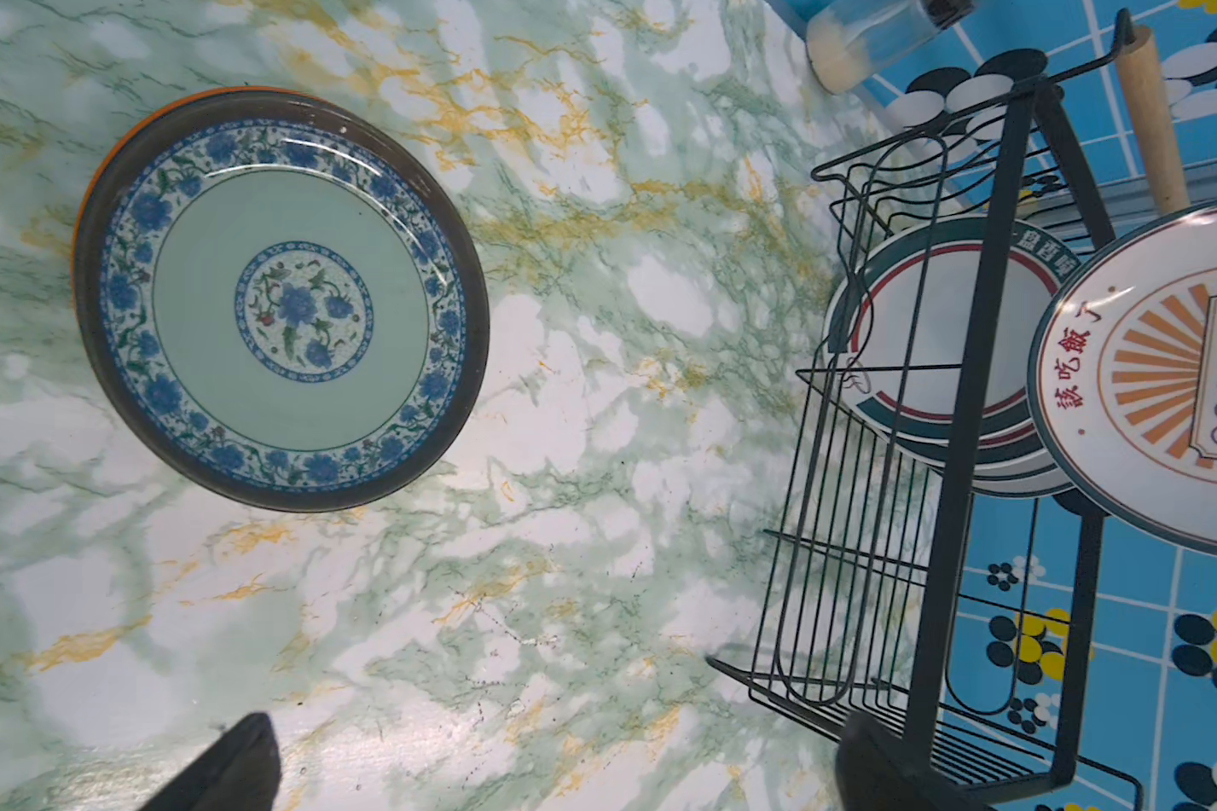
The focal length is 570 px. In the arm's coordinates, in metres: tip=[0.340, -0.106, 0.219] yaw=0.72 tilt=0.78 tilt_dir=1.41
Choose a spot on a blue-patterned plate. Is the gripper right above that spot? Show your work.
Blue-patterned plate: pixel (279, 303)
Spot straight below the gripper: (272, 540)
Error right in the picture ≈ -0.003 m
Error up in the picture ≈ 0.094 m
Picture right, in the arm's axes = (cos(yaw), sin(yaw)) = (cos(0.72), sin(0.72)) = (0.752, 0.659)
Picture up, in the arm's axes = (-sin(yaw), cos(yaw)) = (-0.659, 0.752)
Move = error right * picture right + error up * picture up = -0.003 * (0.752, 0.659) + 0.094 * (-0.659, 0.752) = (-0.064, 0.069) m
New position = tip + move = (0.340, -0.106) + (-0.064, 0.069) = (0.276, -0.037) m
Distance to move = sqrt((-0.064)^2 + 0.069^2) = 0.094 m
Lined up (within 0.02 m)? 0.094 >= 0.02, so no
